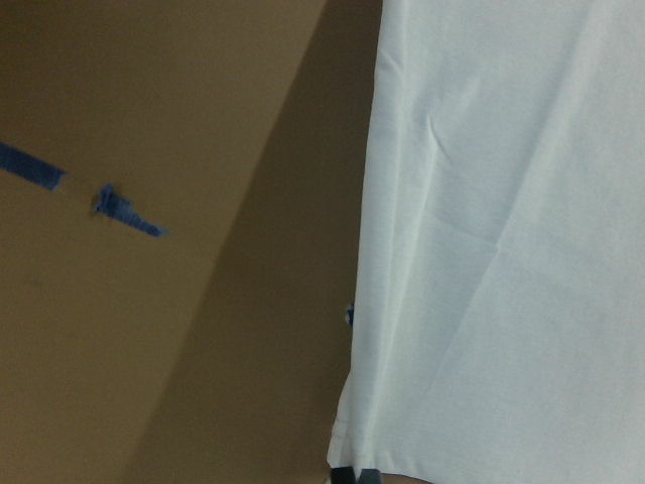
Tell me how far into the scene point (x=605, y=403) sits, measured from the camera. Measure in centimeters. Somewhere near 31.8 cm.
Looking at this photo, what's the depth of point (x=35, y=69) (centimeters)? Maybe 21.7 cm.
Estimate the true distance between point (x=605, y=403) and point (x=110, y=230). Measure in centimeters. The distance is about 33.0 cm.
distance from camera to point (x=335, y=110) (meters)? Point (x=335, y=110) sits about 0.258 m away.
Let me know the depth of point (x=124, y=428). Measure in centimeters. Somewhere near 24.0 cm.
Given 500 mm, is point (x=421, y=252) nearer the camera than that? Yes.
